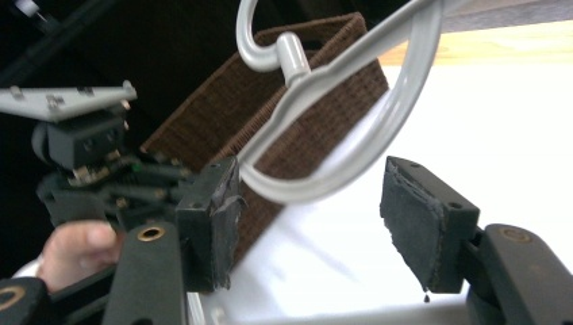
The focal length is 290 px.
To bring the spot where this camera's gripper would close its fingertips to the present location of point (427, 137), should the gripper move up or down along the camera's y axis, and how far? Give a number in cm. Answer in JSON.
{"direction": "up", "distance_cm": 3.4}

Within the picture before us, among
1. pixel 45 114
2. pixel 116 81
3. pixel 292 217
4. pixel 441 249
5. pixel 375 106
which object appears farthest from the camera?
pixel 116 81

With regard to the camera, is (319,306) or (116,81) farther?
(116,81)

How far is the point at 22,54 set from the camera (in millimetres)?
886

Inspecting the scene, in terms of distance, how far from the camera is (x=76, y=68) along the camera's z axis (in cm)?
95.9

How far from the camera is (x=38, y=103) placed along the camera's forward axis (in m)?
0.176

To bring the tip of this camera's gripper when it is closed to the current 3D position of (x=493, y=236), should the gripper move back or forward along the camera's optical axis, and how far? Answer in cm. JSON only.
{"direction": "back", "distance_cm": 4.6}

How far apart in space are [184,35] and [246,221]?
96.7 centimetres

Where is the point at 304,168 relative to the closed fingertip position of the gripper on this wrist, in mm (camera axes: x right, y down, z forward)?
(16, 2, 273)

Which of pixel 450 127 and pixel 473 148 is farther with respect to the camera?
pixel 450 127

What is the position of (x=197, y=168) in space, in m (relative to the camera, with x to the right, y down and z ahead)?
(-0.172, 0.013, 0.575)

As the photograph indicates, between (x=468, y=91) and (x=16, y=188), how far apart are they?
4.265ft

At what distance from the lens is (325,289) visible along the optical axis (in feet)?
0.930

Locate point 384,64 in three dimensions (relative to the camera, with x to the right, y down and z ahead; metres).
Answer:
(0.156, -0.155, 0.465)

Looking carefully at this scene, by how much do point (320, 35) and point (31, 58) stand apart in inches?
37.36

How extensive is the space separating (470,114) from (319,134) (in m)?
0.170

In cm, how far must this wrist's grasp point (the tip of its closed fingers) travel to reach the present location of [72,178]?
18.1

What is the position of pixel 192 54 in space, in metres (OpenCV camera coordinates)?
(-0.359, -0.412, 1.125)

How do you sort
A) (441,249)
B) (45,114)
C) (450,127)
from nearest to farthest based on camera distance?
(441,249)
(45,114)
(450,127)

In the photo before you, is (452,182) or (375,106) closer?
(452,182)

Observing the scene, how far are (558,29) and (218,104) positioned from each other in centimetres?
49.2

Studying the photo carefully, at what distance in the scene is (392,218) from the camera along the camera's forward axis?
104mm

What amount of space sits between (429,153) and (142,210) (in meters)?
0.279

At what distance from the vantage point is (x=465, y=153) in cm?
29.0

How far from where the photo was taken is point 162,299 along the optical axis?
0.049 m

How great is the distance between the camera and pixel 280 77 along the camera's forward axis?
2.004ft

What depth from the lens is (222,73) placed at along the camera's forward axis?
0.544 m
